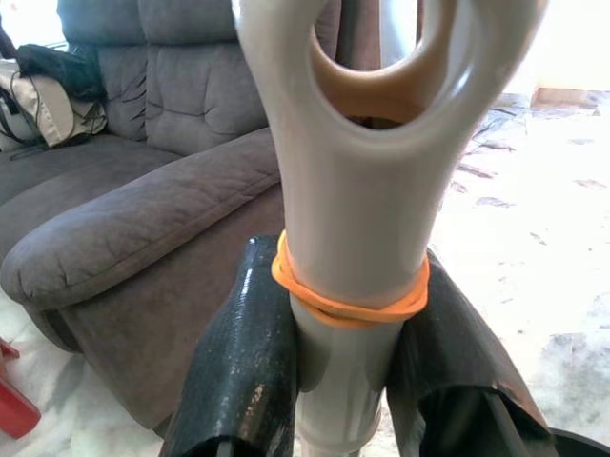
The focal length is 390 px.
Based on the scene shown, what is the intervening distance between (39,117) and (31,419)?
935mm

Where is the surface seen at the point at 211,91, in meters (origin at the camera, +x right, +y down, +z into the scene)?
(-0.254, -0.357, 1.036)

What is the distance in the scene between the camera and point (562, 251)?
126.0cm

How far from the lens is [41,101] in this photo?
1.294 meters

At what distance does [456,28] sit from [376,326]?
5.2 cm

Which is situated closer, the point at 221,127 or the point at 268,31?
the point at 268,31

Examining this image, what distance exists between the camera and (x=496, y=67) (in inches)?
2.65

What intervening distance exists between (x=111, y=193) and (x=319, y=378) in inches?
29.60

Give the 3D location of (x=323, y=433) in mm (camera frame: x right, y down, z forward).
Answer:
(4, 48, 90)

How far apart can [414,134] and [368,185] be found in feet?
0.041

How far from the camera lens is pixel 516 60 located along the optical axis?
6.8 centimetres

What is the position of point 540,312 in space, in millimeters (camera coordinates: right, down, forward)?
(644, 239, 1062)

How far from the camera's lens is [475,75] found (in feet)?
0.225

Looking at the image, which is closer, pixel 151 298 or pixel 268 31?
pixel 268 31

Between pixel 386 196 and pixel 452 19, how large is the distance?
33mm

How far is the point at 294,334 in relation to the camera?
0.066 meters

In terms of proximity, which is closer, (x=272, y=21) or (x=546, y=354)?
(x=272, y=21)

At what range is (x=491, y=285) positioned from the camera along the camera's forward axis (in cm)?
117.8

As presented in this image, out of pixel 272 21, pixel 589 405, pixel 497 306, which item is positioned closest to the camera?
pixel 272 21

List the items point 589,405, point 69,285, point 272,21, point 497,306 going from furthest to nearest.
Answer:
point 497,306 > point 589,405 > point 69,285 > point 272,21

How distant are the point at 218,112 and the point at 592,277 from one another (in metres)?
1.175

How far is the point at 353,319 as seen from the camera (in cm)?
6.2

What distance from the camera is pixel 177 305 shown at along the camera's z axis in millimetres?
704
